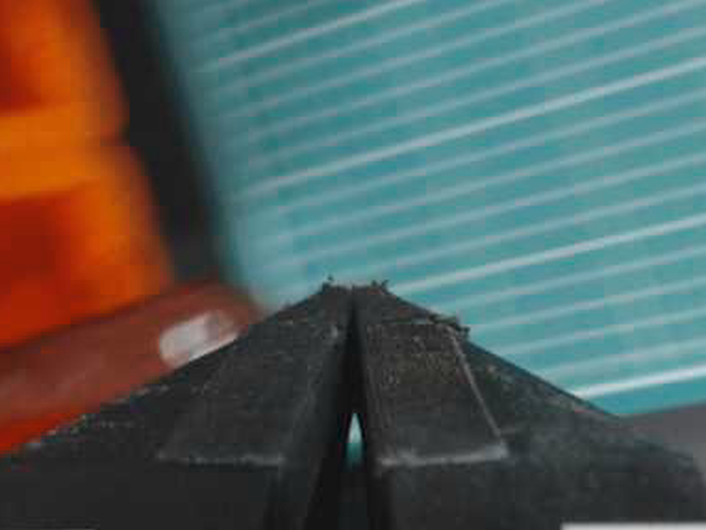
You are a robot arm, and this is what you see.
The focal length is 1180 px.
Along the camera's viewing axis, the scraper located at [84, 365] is 29 centimetres out.
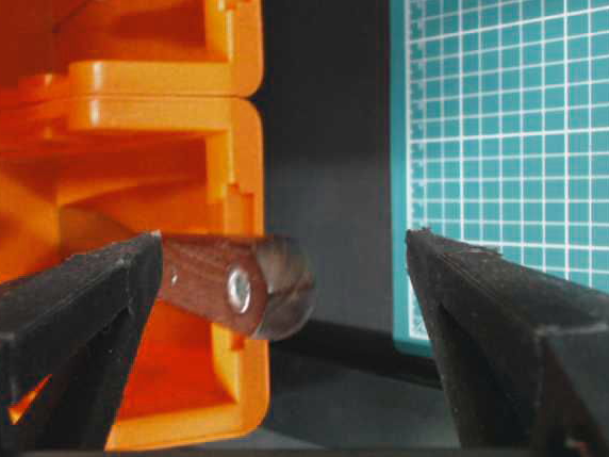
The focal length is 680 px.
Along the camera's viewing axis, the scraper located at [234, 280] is 17 centimetres out.
